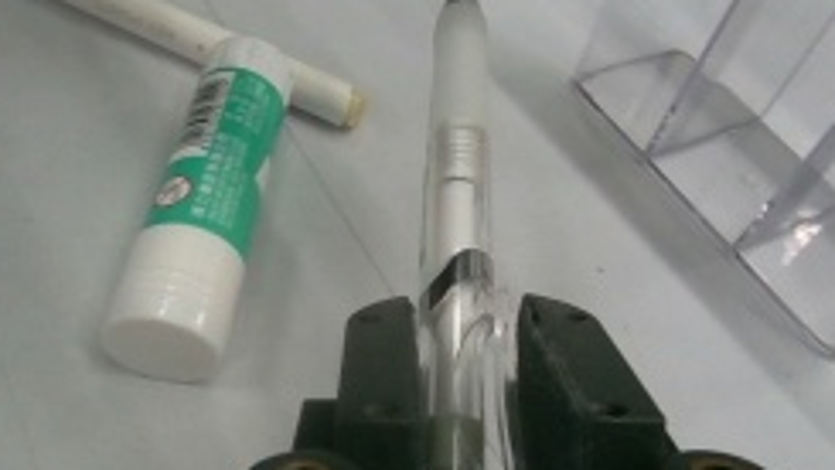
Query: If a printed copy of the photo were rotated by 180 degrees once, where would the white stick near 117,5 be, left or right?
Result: Right
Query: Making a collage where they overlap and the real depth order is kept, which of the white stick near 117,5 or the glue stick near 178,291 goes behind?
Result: The white stick
